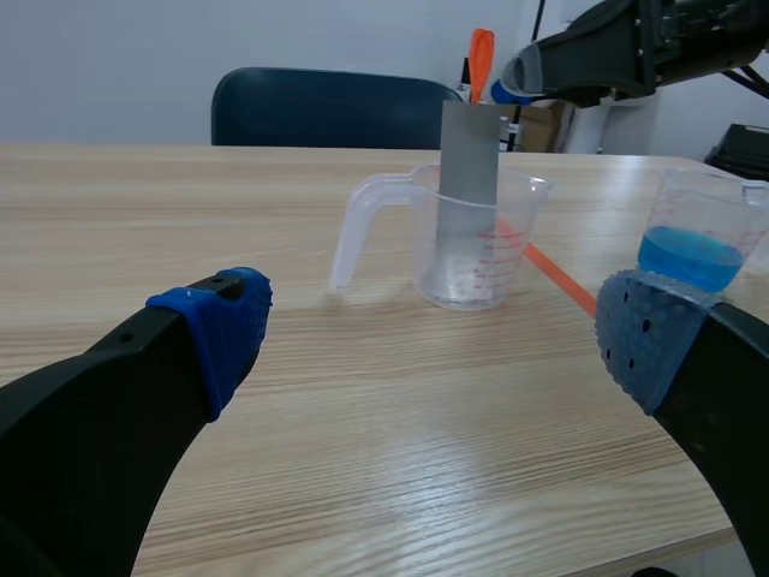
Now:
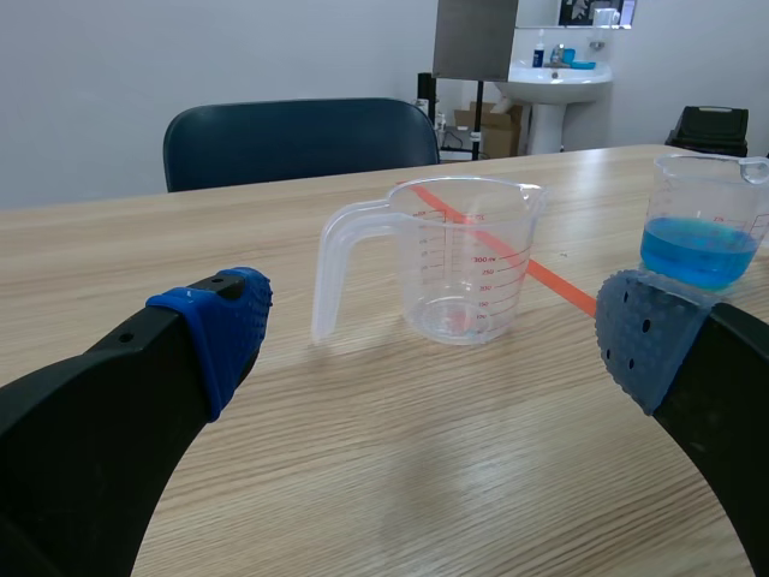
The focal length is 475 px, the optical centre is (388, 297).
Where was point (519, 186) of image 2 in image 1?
[530, 179]
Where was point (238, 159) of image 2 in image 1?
[280, 121]
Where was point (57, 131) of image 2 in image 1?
[110, 73]
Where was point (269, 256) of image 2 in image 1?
[300, 215]
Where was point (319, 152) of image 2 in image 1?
[357, 124]
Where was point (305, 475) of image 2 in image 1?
[310, 391]
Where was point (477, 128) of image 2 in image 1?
[516, 119]
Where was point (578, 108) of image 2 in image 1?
[621, 113]
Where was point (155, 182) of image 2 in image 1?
[202, 132]
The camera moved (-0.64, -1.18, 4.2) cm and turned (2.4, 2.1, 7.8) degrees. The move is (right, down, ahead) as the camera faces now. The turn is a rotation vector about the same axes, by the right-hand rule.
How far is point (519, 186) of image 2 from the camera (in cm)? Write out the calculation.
Same point in image 1: (530, 179)
Lens distortion: small
With the camera's turn undone = (530, 179) rotated by (-2.4, -2.1, -7.8) degrees = (494, 184)
Disparity in x = 494 − 519 = -25 px
Pixels from centre = 494 − 388 = 106 px
Depth = (focal length × move right − pixels from centre × move ahead) ÷ disparity = (475 × (-0.64) − 106 × 4.2) ÷ (-25) = (-304 − 445.2) ÷ (-25) = -749.2 ÷ (-25) = 30.0 cm
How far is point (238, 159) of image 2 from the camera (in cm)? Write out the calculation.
Same point in image 1: (280, 121)
Lens distortion: small
With the camera's turn undone = (280, 121) rotated by (-2.4, -2.1, -7.8) degrees = (242, 159)
Disparity in x = 242 − 238 = 4 px, too small to triangulate
Estimated depth ≈ 72.4 cm
